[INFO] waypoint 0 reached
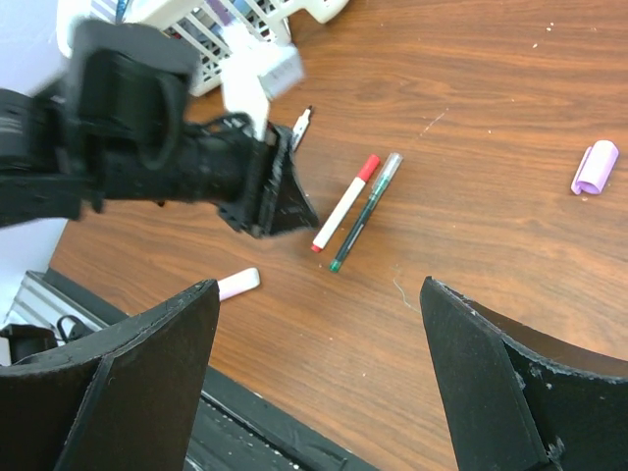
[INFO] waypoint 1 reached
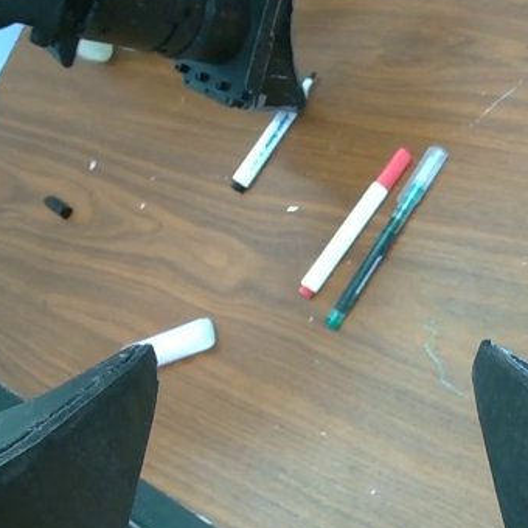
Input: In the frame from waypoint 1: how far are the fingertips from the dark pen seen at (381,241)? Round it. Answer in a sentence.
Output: I estimate 27 cm.
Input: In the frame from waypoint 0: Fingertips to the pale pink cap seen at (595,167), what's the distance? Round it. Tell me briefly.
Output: 29 cm away.
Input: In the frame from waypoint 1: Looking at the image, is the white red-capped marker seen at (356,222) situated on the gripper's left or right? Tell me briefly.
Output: Going by the photo, right.
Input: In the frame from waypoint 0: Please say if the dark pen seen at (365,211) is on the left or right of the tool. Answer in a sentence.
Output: Pretty sure it's right.
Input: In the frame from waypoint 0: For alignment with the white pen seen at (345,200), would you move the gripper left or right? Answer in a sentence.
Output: For the white pen seen at (345,200), it's right.
